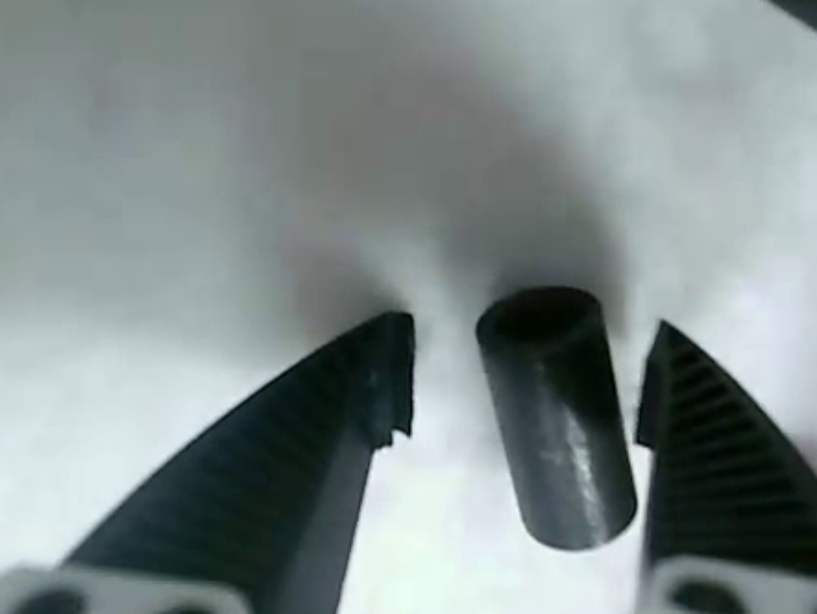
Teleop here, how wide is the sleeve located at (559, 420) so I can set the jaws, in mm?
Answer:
17 millimetres
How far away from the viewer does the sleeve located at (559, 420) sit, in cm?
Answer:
11.2 centimetres
